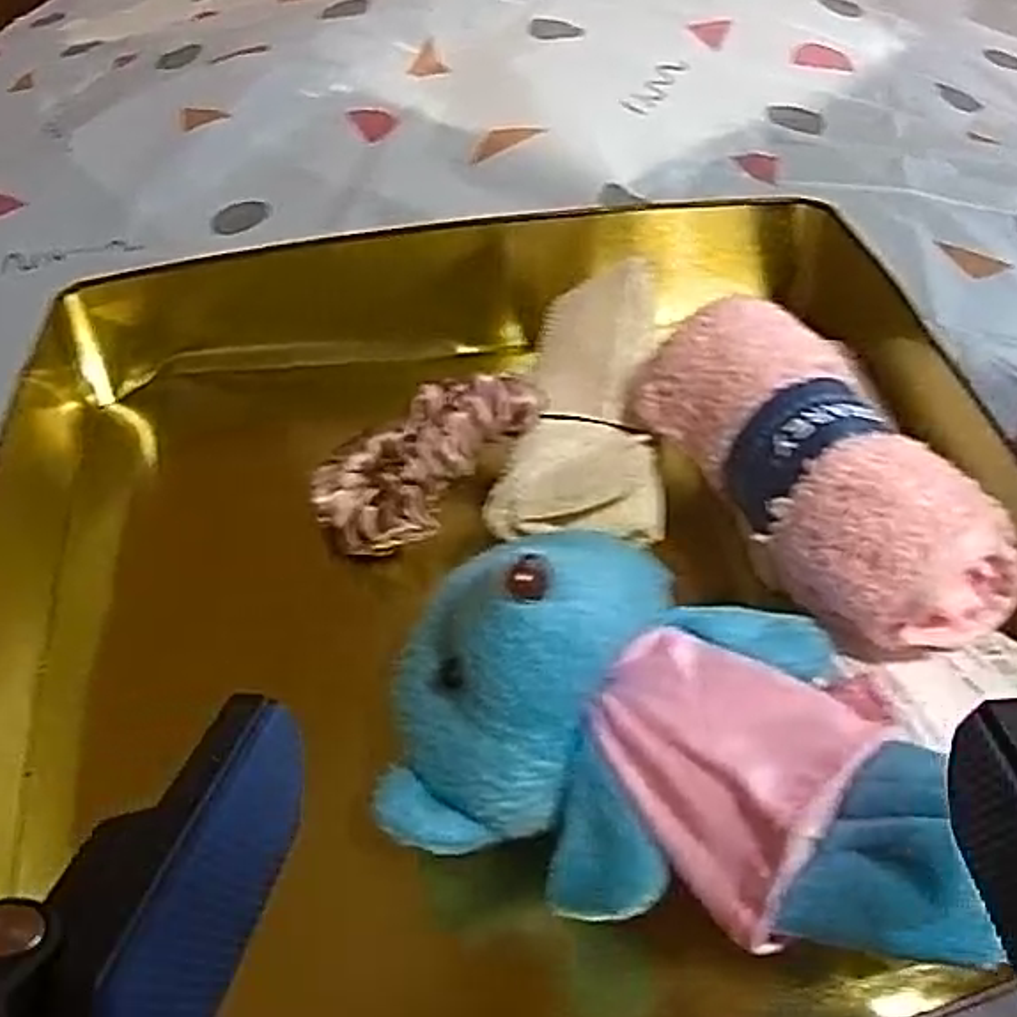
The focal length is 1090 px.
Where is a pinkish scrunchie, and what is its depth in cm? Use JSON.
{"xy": [410, 458], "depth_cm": 30.0}
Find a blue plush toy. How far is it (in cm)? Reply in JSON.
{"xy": [527, 686], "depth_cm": 21.2}
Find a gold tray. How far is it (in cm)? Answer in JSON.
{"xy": [46, 596], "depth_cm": 29.6}
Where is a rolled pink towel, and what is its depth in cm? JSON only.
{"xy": [828, 489], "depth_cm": 26.1}
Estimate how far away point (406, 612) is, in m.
0.306
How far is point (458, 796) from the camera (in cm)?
22.2
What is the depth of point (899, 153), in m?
0.539
